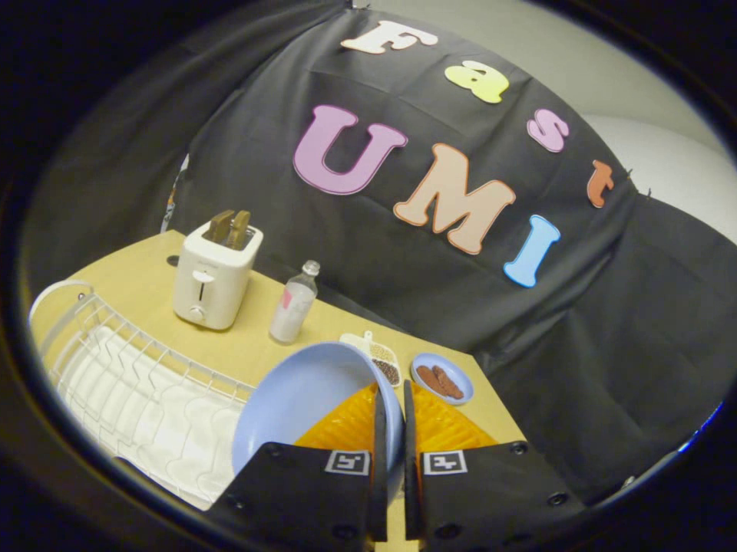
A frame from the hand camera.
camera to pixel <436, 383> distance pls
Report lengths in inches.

20.9

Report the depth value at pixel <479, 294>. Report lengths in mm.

827

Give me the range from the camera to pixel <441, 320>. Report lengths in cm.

84.6

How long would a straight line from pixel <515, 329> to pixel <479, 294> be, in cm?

26.1

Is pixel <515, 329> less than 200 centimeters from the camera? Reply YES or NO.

YES

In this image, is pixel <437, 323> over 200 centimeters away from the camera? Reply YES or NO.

NO

